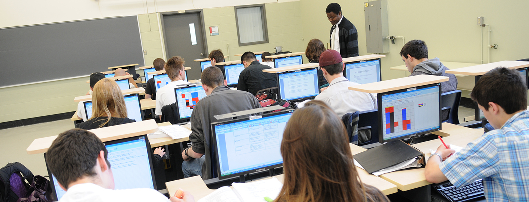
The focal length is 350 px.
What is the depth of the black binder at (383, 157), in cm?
185.0
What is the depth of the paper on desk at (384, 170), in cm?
176.8
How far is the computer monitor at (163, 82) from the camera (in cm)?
514.5
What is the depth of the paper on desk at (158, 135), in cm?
302.0
